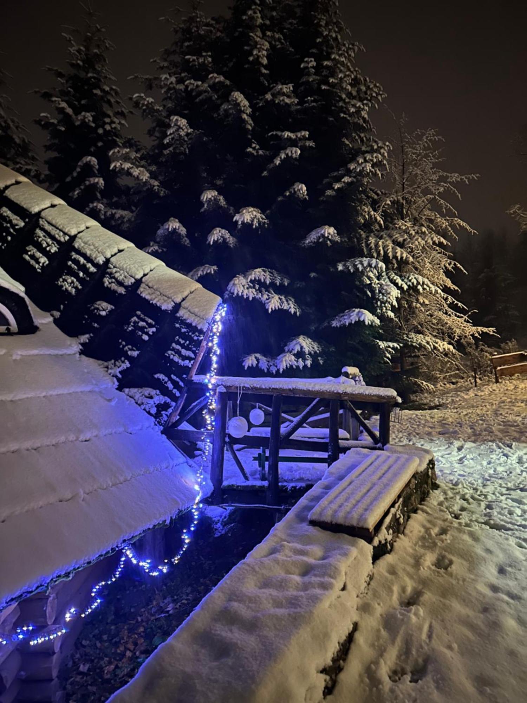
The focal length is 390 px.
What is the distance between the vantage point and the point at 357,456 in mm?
4320

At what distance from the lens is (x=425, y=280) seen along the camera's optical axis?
11.4 meters

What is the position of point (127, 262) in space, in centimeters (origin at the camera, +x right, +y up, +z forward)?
(-123, 81, 355)

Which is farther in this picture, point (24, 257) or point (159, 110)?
point (159, 110)

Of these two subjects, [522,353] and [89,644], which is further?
[522,353]

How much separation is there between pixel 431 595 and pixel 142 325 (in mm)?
3006

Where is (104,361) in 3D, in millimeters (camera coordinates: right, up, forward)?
(-1399, -88, 3451)

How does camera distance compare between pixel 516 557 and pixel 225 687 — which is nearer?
pixel 225 687

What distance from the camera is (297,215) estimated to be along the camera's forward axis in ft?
37.8

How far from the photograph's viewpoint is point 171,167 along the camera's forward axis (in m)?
11.9

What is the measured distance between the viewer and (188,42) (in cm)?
1212

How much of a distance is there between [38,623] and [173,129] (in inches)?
443

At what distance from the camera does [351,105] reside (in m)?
10.9

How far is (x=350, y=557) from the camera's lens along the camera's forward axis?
2.28 metres

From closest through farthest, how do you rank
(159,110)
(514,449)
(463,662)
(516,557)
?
(463,662)
(516,557)
(514,449)
(159,110)

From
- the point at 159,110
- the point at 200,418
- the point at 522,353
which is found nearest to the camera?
the point at 200,418

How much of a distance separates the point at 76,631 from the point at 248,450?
4.78 m

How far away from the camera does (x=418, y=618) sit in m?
2.30

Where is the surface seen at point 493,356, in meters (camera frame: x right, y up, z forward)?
(9.91, -0.23, 16.84)

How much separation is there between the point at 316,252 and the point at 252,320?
2727mm

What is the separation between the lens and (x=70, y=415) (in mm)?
2611

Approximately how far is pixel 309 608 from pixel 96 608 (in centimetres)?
385

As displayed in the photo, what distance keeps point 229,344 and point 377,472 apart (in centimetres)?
726
